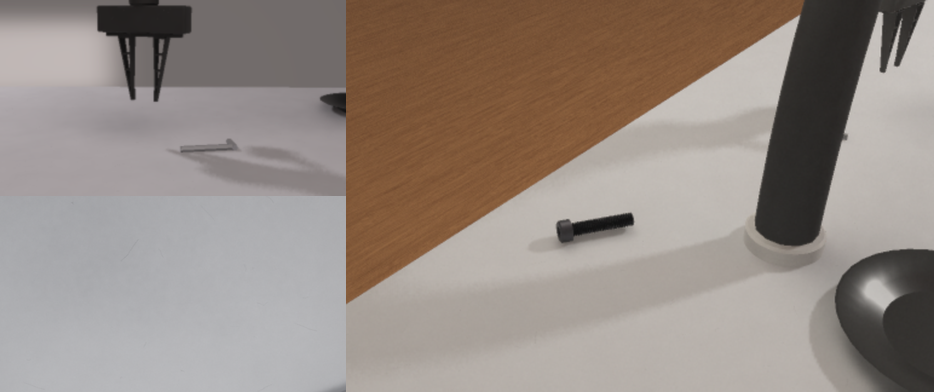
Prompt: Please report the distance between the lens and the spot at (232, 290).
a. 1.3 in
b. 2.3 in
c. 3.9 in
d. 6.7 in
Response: d.

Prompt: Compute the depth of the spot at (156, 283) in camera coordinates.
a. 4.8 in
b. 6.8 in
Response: b.

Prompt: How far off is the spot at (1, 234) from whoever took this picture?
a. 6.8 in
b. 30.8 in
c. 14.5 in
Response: a.

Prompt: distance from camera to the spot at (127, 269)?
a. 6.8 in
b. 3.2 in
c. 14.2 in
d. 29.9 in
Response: a.

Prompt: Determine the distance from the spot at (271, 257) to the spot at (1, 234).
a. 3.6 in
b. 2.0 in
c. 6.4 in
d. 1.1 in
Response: c.

